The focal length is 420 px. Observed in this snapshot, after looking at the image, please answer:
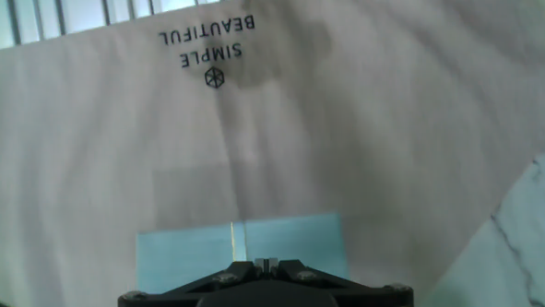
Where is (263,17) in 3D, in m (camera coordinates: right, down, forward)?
(-0.008, -0.120, 0.366)

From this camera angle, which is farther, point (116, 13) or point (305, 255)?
point (116, 13)

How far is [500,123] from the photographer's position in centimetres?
37.4

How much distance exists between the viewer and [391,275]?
371mm

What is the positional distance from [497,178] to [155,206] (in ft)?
1.00

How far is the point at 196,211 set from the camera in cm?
36.6

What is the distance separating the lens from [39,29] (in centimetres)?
36.1

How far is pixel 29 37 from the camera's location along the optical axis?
0.36 m

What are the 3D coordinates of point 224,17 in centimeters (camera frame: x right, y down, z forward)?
(-4.2, -11.9, 36.4)

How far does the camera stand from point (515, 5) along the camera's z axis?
14.72 inches

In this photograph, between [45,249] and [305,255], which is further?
[45,249]

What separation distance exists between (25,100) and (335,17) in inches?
10.91

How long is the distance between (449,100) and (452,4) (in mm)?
85

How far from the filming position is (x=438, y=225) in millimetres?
373

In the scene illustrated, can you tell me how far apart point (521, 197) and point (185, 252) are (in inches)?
11.69

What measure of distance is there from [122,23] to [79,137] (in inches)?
4.14

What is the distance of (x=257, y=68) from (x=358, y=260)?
0.19 metres

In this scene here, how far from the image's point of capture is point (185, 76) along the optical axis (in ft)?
1.19

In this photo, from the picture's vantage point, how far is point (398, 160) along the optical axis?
0.37 metres

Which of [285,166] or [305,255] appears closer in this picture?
[305,255]

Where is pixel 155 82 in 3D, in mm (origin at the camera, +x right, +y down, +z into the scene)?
(-102, -62, 363)
